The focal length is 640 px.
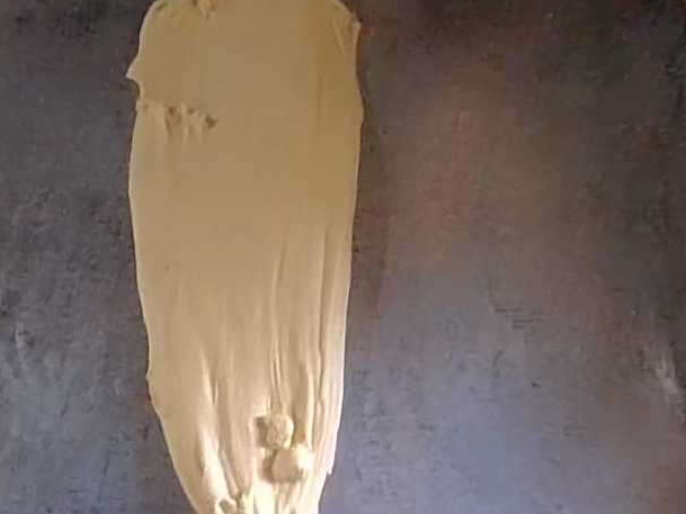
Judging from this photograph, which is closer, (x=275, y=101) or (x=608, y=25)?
(x=275, y=101)

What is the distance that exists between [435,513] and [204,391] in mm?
138

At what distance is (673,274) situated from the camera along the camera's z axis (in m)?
0.413

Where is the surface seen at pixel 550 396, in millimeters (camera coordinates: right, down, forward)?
(112, 78, 374)

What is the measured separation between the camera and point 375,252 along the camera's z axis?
0.392m

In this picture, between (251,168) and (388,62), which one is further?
(388,62)

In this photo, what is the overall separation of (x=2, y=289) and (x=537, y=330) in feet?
1.022

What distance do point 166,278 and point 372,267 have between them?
0.122 meters

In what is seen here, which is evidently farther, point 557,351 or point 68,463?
point 557,351

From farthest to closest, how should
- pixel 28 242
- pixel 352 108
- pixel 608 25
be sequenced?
pixel 608 25 → pixel 352 108 → pixel 28 242

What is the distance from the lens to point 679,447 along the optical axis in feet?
1.239

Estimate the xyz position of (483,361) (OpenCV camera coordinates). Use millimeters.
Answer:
(77, 59, 375)

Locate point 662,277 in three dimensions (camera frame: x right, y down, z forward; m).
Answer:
(0.184, 0.013, 0.412)

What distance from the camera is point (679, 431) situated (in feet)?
1.249

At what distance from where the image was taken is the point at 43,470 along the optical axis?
318 mm

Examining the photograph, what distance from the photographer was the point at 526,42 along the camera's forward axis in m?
0.467

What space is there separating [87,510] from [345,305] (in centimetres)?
18.0

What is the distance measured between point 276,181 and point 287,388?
0.120 m

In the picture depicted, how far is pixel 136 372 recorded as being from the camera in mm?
345

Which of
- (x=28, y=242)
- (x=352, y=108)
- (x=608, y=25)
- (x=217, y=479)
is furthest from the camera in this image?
(x=608, y=25)

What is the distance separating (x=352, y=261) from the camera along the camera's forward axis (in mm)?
383

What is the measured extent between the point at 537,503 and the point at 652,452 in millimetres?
70

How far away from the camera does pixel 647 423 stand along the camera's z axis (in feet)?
1.240
